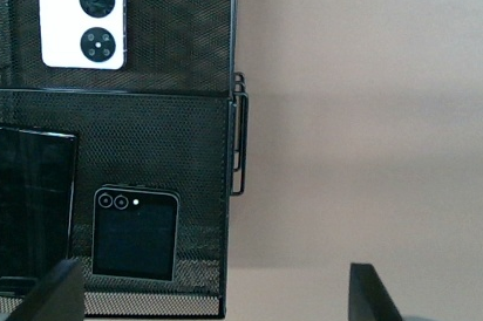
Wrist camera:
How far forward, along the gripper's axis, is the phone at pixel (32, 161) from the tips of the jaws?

approx. 8.8 in

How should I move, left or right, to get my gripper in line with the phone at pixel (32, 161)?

left

